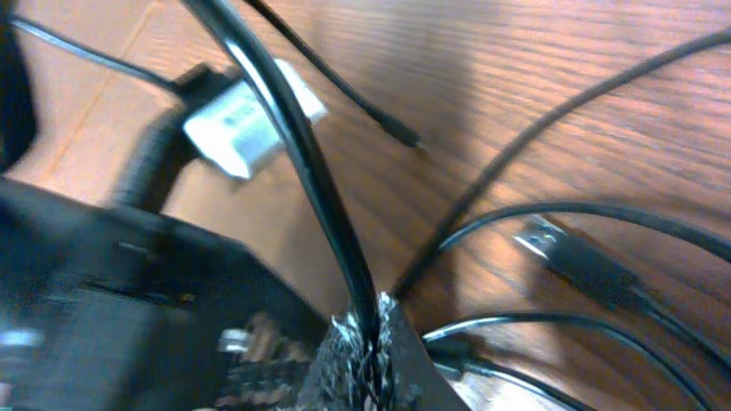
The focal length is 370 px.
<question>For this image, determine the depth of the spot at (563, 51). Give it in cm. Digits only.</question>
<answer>16.9</answer>
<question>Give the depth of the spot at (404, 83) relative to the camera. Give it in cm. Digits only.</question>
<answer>21.9</answer>
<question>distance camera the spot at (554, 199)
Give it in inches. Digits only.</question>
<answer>5.9</answer>
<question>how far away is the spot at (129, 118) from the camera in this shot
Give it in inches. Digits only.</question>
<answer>18.9</answer>
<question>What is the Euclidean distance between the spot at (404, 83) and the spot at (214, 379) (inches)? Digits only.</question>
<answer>7.1</answer>
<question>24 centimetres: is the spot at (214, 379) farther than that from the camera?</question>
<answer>no</answer>
